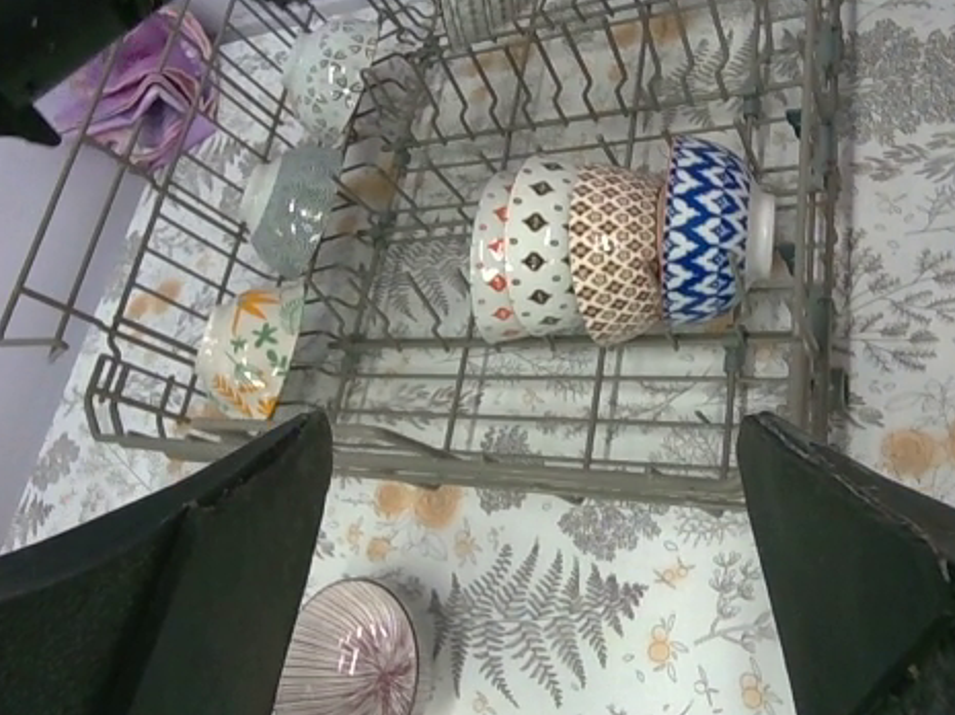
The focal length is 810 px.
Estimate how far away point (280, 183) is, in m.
0.62
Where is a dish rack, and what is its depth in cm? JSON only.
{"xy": [619, 64], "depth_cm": 63.8}
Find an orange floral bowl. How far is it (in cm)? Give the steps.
Pixel: (245, 352)
Endpoints: (226, 416), (264, 288)
Apparent size = sqrt((264 - 226)^2 + (416 - 288)^2) = 134 px
Physical size ≈ 9.7 cm
Distance from the camera = focal length * physical size / apparent size = 810 * 9.7 / 134 = 58.6 cm
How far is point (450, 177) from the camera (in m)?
0.71
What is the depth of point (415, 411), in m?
0.62
